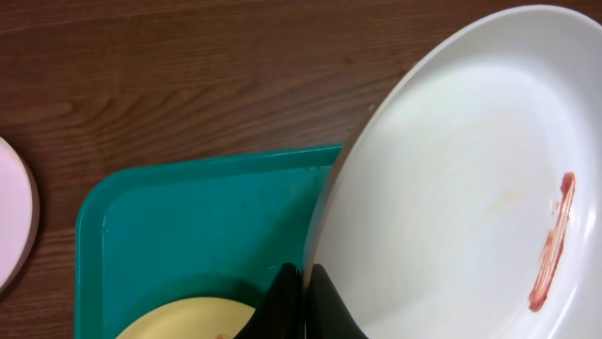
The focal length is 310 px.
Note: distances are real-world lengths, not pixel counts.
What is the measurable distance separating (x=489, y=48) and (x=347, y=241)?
84mm

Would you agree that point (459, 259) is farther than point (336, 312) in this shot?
Yes

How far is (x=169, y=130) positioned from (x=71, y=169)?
9.6cm

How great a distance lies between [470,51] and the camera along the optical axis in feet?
0.341

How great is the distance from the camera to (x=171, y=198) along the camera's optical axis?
0.276m

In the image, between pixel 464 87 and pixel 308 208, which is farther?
pixel 308 208

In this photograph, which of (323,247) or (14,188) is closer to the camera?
(323,247)

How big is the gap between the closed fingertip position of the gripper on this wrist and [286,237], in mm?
181

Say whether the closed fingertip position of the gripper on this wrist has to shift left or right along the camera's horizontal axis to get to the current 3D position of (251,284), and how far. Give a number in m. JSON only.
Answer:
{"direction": "left", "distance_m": 0.043}

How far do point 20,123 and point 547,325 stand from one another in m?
0.427

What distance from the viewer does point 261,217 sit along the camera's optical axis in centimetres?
27.7

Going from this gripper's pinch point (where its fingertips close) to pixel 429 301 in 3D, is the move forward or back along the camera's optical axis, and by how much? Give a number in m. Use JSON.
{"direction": "forward", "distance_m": 0.021}

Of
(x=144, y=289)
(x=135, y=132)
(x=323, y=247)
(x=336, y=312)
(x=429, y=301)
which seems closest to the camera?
(x=336, y=312)

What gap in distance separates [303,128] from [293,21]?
0.118 meters

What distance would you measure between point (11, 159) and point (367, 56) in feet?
1.126

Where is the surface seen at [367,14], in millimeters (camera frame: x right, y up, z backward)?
(69, 166, -323)

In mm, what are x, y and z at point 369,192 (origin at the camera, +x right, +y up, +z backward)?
(22, -7, -101)

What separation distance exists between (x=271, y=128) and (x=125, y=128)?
0.459 ft

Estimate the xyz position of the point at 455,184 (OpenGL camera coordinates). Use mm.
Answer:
(59, -5, -116)

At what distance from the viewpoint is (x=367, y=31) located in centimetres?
31.9

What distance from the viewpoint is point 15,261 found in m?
0.248

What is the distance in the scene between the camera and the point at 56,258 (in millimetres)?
267

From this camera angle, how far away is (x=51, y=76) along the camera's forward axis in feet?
0.981

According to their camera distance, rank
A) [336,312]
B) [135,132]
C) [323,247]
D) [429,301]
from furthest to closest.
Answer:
[135,132] → [429,301] → [323,247] → [336,312]

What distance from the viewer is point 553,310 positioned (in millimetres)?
140

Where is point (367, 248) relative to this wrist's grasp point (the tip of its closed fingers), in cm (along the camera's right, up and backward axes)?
(2.3, 0.7, -0.8)

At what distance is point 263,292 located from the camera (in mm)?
264
